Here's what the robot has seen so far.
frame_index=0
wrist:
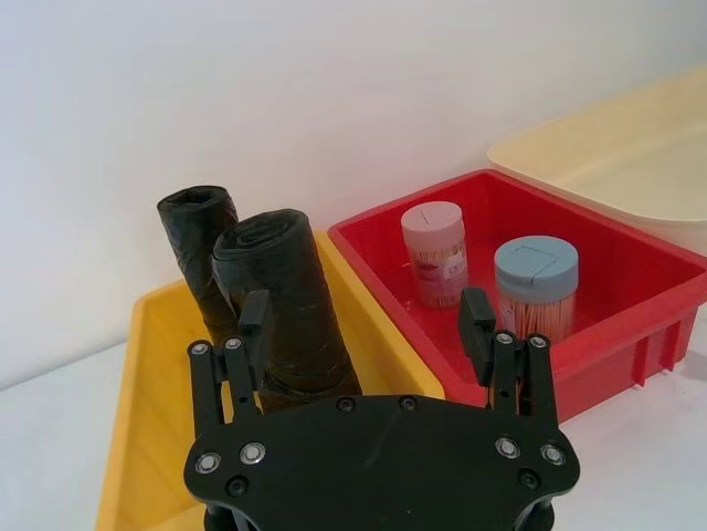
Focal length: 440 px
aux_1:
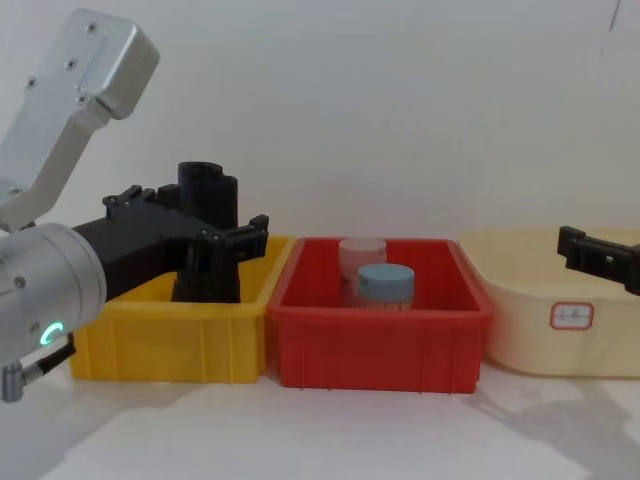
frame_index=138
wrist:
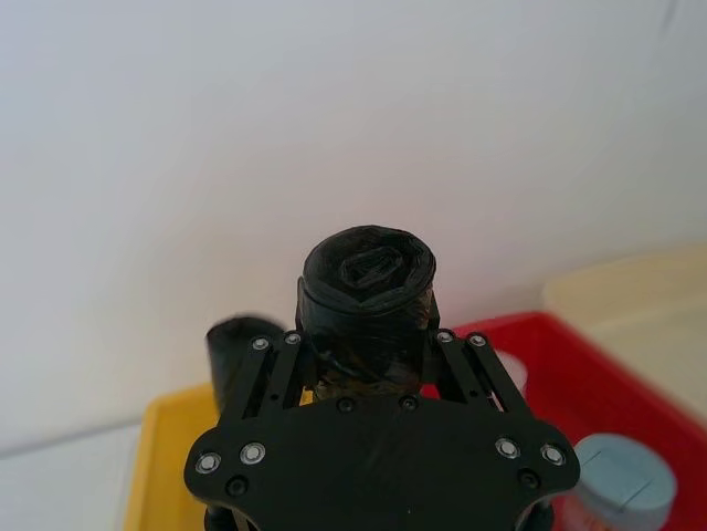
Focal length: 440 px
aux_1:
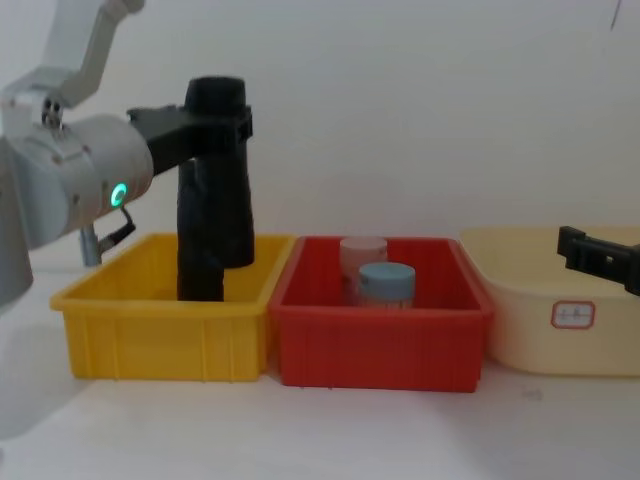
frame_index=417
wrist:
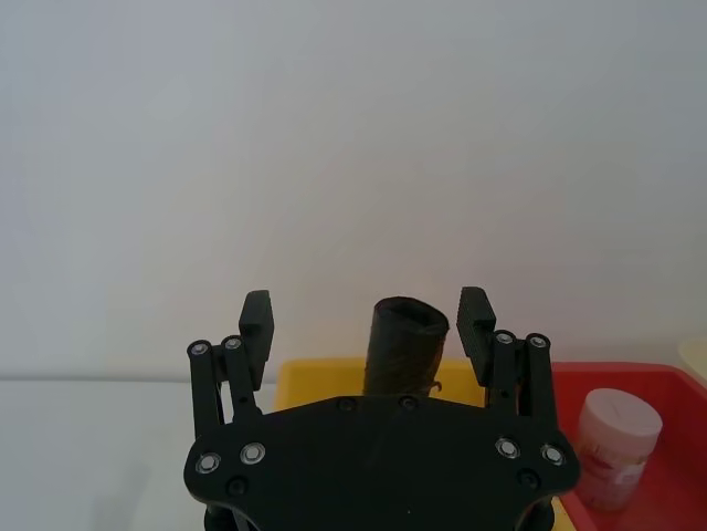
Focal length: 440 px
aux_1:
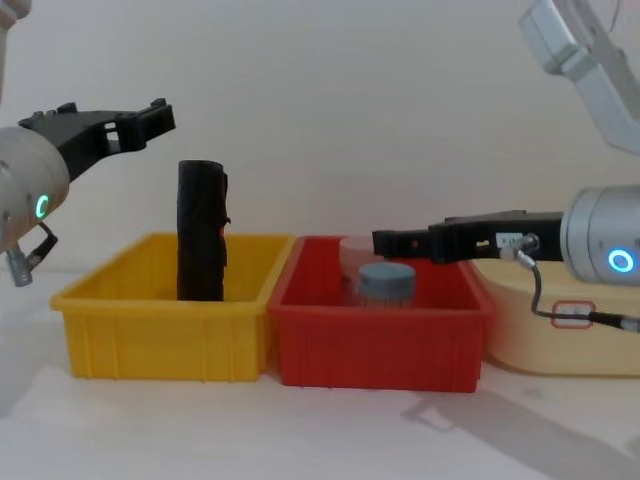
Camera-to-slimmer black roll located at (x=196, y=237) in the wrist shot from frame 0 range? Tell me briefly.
299 millimetres, roughly.
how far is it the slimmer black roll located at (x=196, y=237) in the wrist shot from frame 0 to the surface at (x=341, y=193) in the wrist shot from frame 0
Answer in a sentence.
I'd say 216 millimetres.
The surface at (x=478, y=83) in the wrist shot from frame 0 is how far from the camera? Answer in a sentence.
I'd estimate 509 millimetres.
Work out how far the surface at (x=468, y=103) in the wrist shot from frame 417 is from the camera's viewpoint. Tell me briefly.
Roughly 380 millimetres.
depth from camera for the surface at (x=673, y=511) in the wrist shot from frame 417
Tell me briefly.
About 370 millimetres from the camera.
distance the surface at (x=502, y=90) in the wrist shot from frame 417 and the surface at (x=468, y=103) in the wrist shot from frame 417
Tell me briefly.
Approximately 31 millimetres.
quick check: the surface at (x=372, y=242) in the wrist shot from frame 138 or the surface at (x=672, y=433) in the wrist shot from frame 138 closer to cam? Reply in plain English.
Looks like the surface at (x=372, y=242) in the wrist shot from frame 138.
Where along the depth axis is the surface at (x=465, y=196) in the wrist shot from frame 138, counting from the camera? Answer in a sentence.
It's roughly 440 millimetres from the lens.
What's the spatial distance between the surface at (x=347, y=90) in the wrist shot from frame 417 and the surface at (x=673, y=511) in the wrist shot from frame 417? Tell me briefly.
Roughly 459 millimetres in a straight line.
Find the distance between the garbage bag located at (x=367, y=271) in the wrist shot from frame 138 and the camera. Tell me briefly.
150 millimetres.
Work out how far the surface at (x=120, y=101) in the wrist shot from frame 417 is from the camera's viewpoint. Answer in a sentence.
It's roughly 388 millimetres from the lens.
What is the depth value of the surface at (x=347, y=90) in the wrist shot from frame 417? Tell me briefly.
378 millimetres from the camera.
